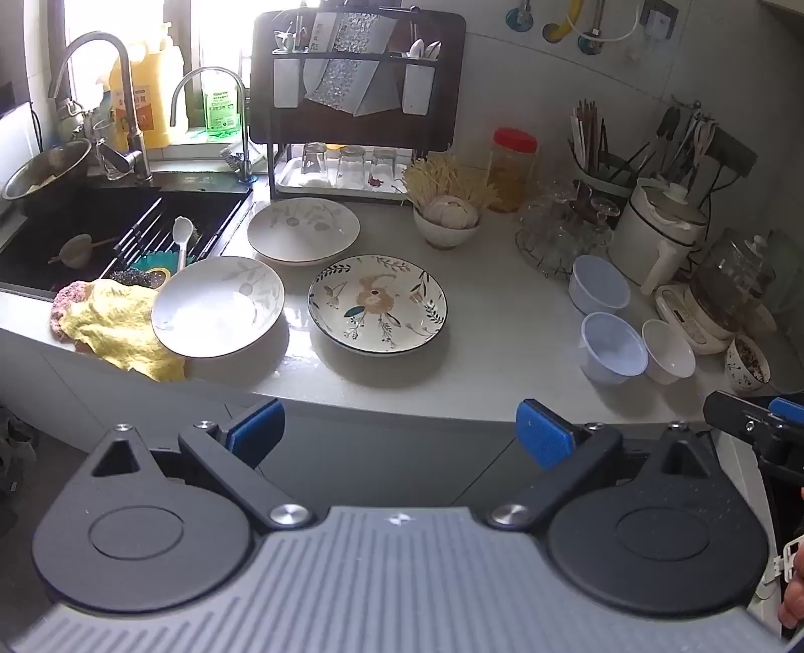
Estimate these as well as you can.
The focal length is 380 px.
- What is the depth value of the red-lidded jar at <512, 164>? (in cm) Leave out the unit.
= 69.5
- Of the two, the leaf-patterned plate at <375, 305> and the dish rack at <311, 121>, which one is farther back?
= dish rack
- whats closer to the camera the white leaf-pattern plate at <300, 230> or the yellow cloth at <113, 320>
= yellow cloth
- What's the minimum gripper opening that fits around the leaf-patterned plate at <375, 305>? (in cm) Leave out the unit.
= 18.1
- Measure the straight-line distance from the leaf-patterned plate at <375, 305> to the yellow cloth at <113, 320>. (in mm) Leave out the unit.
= 383
